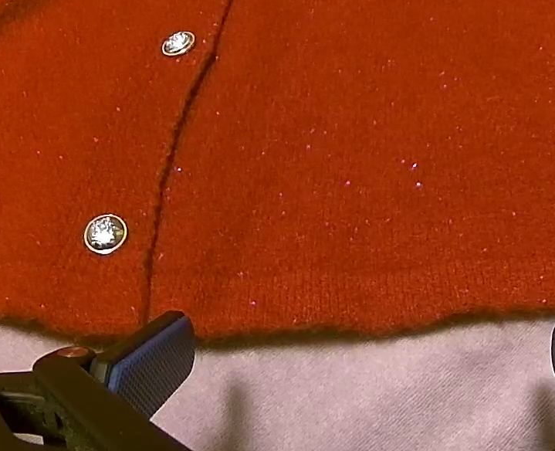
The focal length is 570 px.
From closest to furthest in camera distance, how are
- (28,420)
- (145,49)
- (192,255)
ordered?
1. (28,420)
2. (192,255)
3. (145,49)

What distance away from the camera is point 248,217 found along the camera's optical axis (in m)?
0.236

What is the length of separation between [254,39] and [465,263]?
6.33 inches

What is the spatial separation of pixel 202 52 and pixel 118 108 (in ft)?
0.174

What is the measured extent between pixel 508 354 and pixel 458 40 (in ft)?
0.559

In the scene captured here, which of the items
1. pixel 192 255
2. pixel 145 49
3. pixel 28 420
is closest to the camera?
pixel 28 420

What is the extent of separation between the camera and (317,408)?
197 mm

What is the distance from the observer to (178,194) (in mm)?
244

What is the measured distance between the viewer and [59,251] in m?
0.232

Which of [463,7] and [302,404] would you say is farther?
[463,7]

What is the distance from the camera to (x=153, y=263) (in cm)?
22.9

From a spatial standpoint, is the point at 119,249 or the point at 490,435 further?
the point at 119,249

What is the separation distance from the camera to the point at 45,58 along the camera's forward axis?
29.5 centimetres

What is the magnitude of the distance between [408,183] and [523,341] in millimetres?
82

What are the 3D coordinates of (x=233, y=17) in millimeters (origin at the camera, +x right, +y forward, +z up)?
(-27, 305, 114)

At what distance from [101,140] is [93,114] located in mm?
18

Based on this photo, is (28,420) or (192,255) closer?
(28,420)

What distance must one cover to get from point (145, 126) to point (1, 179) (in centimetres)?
7.5

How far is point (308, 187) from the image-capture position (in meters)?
0.242

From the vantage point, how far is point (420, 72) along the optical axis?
27.4 cm

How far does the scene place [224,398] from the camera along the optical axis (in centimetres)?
20.2

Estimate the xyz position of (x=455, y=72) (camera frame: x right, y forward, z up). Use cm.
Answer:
(8.8, 27.2, 7.6)

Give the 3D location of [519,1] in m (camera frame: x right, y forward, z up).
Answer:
(0.140, 0.300, 0.132)
